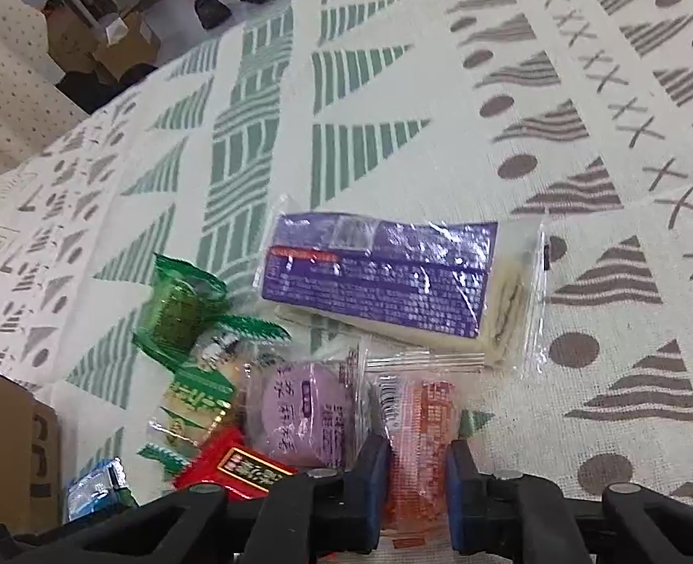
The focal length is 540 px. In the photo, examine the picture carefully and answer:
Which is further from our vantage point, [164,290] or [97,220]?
[97,220]

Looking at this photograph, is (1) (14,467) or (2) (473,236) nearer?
(2) (473,236)

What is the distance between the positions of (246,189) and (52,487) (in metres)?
0.21

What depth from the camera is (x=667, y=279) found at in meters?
0.17

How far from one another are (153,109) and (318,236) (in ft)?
1.12

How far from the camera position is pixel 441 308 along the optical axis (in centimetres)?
18.8

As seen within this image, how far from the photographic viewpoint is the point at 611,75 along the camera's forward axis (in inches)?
9.28

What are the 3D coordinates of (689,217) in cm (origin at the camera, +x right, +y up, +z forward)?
(13.1, 2.7, 17.9)

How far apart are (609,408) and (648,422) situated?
0.01 metres

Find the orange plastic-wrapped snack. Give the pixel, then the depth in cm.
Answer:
[422,451], 13.3 cm

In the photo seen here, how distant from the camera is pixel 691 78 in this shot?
21.0 cm

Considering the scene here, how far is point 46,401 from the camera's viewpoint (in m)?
0.31

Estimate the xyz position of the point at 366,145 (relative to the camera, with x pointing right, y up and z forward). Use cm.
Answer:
(1.0, 7.5, 29.1)

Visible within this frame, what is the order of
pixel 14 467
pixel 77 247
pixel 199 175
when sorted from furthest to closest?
pixel 77 247 → pixel 199 175 → pixel 14 467

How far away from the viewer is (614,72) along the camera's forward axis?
236 mm

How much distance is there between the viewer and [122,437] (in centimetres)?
25.7

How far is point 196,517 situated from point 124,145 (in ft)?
1.50

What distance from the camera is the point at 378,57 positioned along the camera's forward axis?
1.101ft
